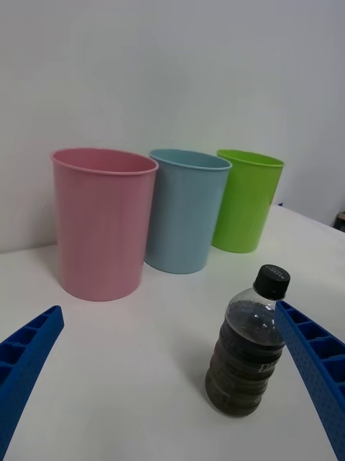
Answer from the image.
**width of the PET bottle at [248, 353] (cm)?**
I'd put it at 6.5 cm.

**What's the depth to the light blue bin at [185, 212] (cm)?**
About 52.2 cm.

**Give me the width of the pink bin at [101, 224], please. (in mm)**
roughly 144 mm

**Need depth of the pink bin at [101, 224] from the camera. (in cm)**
I'd say 41.3 cm.

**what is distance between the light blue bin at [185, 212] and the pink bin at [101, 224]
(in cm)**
Roughly 17.0 cm.

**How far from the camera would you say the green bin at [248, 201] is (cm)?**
The camera is 64.0 cm from the green bin at [248, 201].

